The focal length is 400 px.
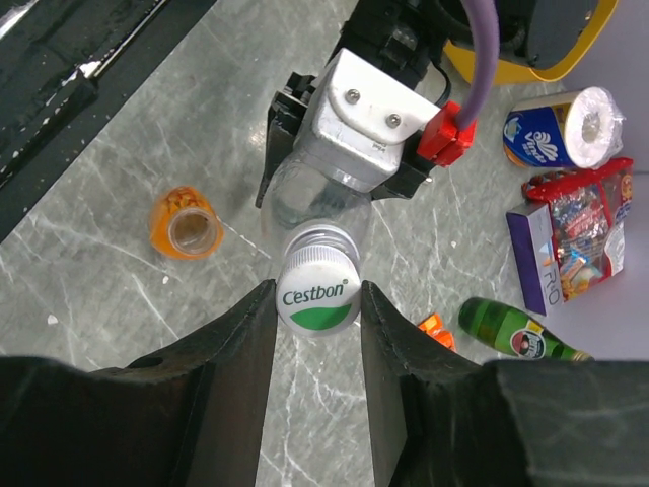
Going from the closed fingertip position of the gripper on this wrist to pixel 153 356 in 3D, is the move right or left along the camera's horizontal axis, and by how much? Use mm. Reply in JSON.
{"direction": "left", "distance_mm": 31}

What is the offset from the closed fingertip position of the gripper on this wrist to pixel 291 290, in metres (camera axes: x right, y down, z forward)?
(-0.009, -0.001, -0.010)

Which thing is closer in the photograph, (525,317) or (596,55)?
(525,317)

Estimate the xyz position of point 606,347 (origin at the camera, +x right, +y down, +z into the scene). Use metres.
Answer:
(0.440, 0.170, 0.632)

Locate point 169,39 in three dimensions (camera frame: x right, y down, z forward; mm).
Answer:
(-158, -197, 386)

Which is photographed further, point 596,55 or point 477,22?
point 596,55

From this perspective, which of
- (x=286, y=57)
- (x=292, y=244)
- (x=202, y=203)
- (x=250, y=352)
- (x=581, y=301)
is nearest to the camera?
(x=250, y=352)

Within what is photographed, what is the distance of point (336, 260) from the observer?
14.0 cm

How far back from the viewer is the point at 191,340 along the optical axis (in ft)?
0.295

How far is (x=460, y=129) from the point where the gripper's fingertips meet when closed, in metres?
0.086

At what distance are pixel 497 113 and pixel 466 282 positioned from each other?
258mm

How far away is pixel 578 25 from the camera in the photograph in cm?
19.1

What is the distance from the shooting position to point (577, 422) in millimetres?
31

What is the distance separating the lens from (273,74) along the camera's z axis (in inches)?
17.08

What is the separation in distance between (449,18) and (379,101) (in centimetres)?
8.0

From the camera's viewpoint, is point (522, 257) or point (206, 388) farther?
point (522, 257)

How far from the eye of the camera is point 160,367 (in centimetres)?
6.9

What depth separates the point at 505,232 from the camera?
2.095 feet

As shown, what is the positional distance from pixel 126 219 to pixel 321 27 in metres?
0.298

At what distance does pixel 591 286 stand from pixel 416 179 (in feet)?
2.244

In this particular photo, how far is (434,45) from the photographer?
0.232 metres

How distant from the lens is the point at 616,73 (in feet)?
2.015

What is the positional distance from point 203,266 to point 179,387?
39.6 cm

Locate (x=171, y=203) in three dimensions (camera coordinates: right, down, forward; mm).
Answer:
(-135, -32, 334)

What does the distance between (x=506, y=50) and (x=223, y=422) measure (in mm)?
197

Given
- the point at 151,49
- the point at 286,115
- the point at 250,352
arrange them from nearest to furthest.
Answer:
the point at 250,352
the point at 286,115
the point at 151,49

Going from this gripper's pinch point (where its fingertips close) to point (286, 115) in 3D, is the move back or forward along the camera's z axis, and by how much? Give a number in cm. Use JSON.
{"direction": "forward", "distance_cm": 6.7}
